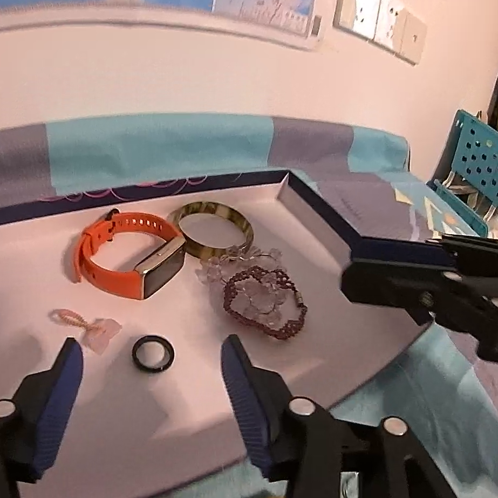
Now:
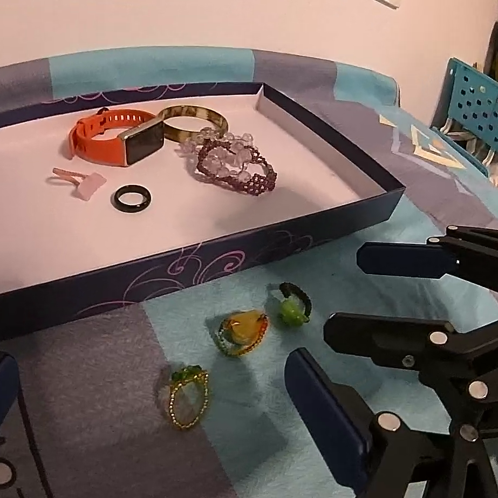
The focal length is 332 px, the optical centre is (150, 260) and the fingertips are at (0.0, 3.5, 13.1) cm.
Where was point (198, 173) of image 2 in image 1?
[225, 312]
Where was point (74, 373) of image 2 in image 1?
out of view
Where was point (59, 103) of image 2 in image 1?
[60, 201]
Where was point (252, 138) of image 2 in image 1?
[279, 254]
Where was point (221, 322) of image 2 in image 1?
out of view
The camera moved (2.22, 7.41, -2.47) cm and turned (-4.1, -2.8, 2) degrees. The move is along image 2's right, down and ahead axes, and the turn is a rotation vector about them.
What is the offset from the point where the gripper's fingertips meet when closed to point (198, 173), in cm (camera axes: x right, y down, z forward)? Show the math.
In image 1: (225, 312)
Lens distortion: small
Corrected for the turn = (225, 312) rotated by (4.1, 2.8, -2) degrees = (243, 285)
Parallax in y = 285 - 173 = 112 px
Pixels from centre = 285 - 260 = 25 px
Depth = (focal length · move down - pixels from centre · move ahead) / parallax = (332 · 7.41 - 25 · (-2.47)) / 112 = (2460.12 - (-61.75)) / 112 = 2521.87 / 112 = 22.5 cm
Right of the camera ≈ 3.4 cm
Down from the camera ≈ -6.1 cm
Offset = (right, down, depth) - fingertips = (3.4, -6.1, 22.5) - (0.0, 3.5, 13.1) = (3.4, -9.6, 9.4) cm
Is that point where the fingertips would close? no
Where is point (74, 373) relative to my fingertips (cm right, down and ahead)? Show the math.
In image 1: out of view, so can't triangulate
Depth ≈ 13.0 cm
Right of the camera ≈ -3.2 cm
Down from the camera ≈ 4.7 cm
Offset = (right, down, depth) - fingertips = (-3.2, 4.7, 13.0) - (0.0, 3.5, 13.1) = (-3.2, 1.2, -0.1) cm
Is that point where the fingertips would close? maybe
